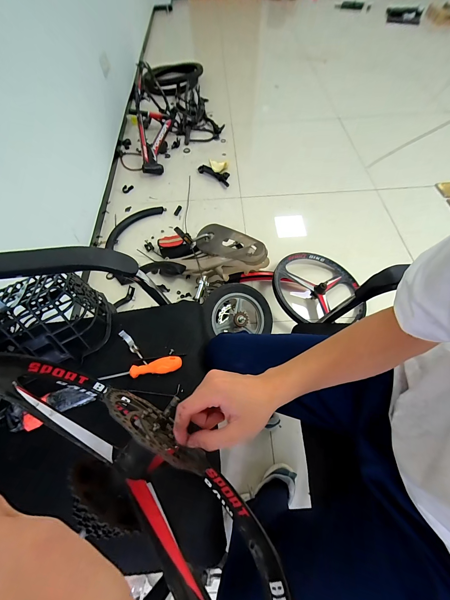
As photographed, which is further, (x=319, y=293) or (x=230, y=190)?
(x=230, y=190)

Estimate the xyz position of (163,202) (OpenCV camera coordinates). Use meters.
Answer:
(-0.350, -0.555, 1.397)

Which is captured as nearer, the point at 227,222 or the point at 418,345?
the point at 418,345

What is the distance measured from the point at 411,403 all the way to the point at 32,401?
1.625 feet

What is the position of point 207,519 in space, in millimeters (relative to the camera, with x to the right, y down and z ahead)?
(-31, 378, 423)

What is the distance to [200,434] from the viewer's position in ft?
0.896

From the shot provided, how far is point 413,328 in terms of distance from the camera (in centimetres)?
30.4

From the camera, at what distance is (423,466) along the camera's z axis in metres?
0.310

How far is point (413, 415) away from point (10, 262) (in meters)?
0.686

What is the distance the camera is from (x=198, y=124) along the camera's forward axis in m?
1.670

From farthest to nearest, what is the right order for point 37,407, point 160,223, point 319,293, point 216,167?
1. point 216,167
2. point 160,223
3. point 319,293
4. point 37,407

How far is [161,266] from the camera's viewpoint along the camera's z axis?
43.55 inches

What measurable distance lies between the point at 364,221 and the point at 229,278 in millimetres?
982

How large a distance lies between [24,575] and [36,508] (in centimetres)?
48.7

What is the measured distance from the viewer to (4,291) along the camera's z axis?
0.572 metres

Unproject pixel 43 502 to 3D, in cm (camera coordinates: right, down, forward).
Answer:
(-32.2, 35.7, 43.5)

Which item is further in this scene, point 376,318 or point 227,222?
point 227,222

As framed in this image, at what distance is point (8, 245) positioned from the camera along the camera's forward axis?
182.0 centimetres

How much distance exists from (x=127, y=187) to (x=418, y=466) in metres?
1.691

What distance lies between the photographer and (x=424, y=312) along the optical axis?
0.940 ft

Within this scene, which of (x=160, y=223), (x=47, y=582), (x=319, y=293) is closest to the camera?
(x=47, y=582)

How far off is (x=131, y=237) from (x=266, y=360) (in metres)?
1.082

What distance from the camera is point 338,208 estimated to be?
1495 mm
